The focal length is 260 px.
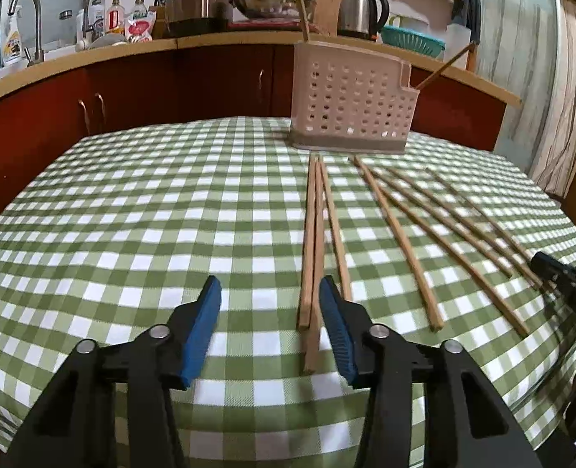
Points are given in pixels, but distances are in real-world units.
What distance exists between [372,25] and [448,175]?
68.8 centimetres

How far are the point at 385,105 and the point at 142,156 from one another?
0.343 meters

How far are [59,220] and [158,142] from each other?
203mm

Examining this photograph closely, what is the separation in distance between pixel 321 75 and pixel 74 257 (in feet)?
1.068

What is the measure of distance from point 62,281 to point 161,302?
8.7cm

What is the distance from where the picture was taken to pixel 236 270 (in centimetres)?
16.9

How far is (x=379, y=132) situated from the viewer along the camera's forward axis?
333mm

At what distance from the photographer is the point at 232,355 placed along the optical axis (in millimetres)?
125

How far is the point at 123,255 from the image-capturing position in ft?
0.540

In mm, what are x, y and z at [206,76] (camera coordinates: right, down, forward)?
(-267, -522, 711)

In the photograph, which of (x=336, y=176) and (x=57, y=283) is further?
(x=336, y=176)

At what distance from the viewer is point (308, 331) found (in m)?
0.140

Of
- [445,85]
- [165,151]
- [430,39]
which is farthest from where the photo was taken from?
[430,39]

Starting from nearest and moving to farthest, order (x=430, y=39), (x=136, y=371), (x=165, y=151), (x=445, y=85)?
(x=136, y=371) < (x=165, y=151) < (x=445, y=85) < (x=430, y=39)

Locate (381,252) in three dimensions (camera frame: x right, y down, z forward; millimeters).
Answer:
(74, 15, 194)

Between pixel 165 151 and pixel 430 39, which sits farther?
pixel 430 39

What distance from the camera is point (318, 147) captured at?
33.8 centimetres

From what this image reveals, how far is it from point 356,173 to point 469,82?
0.589 m

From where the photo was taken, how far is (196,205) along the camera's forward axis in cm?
22.2

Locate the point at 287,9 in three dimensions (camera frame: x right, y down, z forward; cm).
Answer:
(1.5, -80.0, 66.3)

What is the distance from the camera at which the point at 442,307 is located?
0.509ft

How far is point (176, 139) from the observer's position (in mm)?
348

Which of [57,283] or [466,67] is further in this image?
[466,67]
